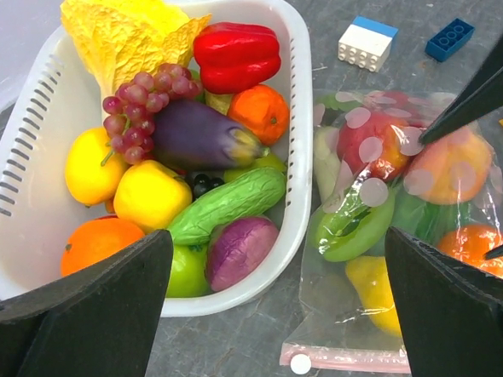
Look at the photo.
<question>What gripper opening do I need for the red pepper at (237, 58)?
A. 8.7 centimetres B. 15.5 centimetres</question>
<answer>A</answer>
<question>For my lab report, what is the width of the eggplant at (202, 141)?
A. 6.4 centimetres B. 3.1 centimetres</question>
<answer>A</answer>
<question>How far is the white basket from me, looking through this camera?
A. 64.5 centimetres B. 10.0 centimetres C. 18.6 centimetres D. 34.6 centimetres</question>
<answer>D</answer>
